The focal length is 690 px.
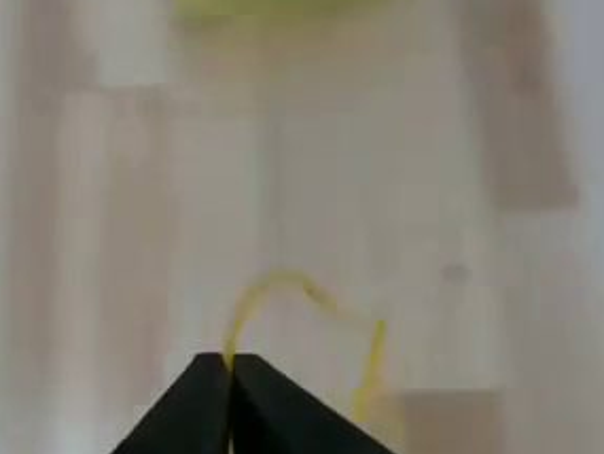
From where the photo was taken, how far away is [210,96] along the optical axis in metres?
0.314

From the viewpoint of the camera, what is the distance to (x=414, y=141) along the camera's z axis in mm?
312

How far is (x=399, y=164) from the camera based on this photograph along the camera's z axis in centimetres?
30.9

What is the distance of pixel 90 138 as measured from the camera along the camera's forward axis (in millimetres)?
305

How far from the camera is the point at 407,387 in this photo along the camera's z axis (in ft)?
0.920

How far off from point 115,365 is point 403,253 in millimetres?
128

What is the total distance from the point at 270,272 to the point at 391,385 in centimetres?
6.6

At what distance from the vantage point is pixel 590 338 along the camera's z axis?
290 millimetres

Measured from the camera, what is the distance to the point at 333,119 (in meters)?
0.314

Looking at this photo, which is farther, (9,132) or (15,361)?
(9,132)

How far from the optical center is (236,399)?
0.089 m

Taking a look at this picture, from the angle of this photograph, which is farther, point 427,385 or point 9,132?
point 9,132

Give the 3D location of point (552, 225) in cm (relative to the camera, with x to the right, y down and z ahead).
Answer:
(10.0, 0.0, 30.4)

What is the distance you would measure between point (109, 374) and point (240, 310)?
0.200 feet

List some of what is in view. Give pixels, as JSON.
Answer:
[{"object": "yellow rubber band", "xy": [306, 329]}]

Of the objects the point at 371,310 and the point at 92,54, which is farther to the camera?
the point at 92,54

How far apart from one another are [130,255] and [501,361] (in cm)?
15.6

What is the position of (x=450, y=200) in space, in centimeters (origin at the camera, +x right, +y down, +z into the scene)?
(6.0, -1.0, 30.5)
